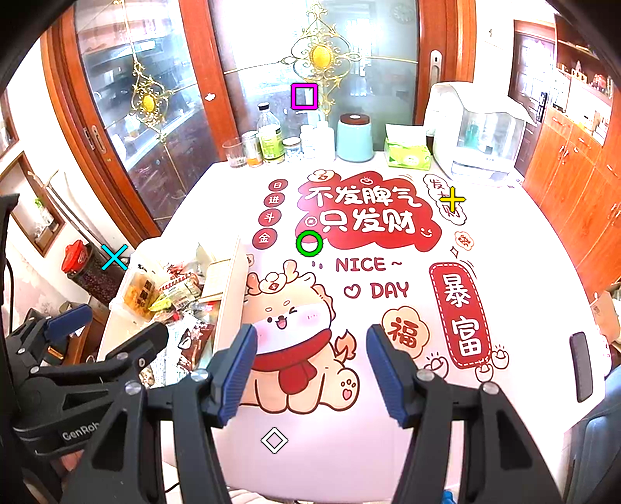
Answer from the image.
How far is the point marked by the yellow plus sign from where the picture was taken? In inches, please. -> 21.0
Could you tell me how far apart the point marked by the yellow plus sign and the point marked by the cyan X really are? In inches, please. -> 71.4
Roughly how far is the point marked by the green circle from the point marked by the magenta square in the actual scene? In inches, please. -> 19.7
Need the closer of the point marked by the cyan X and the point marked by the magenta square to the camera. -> point marked by the magenta square
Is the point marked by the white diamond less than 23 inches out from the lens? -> yes
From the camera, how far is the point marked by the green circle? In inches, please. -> 18.7
